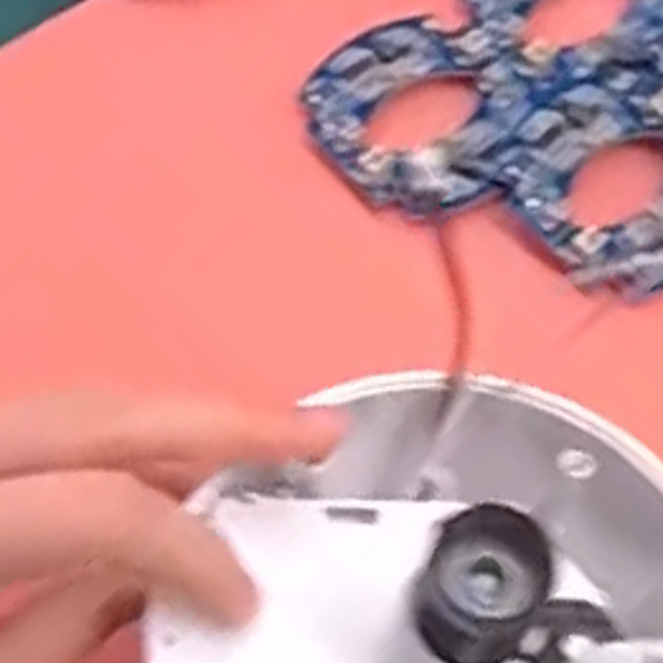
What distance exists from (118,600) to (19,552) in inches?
1.48

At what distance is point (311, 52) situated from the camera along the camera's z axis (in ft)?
1.448

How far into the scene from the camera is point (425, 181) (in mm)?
423

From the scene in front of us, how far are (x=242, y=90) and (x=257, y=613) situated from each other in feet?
0.626

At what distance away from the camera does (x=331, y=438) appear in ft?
0.974

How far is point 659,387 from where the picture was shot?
39.5 centimetres

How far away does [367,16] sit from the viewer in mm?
449

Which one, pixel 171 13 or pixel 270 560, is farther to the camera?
pixel 171 13

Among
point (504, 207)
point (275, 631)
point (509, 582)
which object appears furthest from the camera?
point (504, 207)

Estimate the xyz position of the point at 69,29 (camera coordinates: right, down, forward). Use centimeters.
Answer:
(-7.9, -9.1, 43.4)

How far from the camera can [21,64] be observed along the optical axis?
16.64 inches

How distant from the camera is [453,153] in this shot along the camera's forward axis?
42.7 cm

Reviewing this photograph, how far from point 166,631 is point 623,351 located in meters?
0.173

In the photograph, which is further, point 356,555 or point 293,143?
point 293,143

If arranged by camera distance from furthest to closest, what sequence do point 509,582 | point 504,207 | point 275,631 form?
point 504,207 → point 275,631 → point 509,582

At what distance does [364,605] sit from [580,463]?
55 millimetres

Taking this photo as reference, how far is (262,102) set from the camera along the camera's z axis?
0.429 metres

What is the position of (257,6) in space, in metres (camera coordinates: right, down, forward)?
(-0.023, -0.100, 0.445)

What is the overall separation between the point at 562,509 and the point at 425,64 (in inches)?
6.82

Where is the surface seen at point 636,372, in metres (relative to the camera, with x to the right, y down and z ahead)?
(0.083, 0.011, 0.397)

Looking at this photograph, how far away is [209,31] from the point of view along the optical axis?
439 mm

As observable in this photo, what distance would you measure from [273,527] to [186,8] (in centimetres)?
20.3

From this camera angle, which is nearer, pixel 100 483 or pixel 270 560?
pixel 100 483
